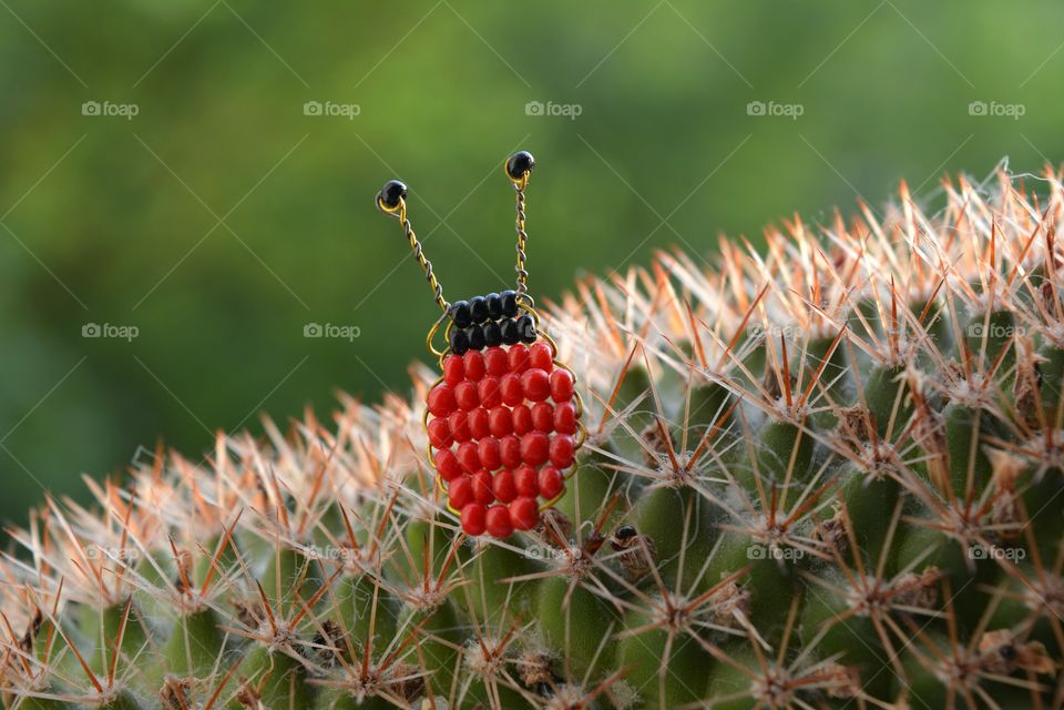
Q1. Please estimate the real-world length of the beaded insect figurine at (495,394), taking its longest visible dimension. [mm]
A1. close to 35 mm

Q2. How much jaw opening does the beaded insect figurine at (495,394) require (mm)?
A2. 14 mm

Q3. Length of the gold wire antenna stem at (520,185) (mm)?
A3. That's around 14 mm.

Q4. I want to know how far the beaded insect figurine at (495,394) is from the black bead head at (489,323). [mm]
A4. Roughly 7 mm.

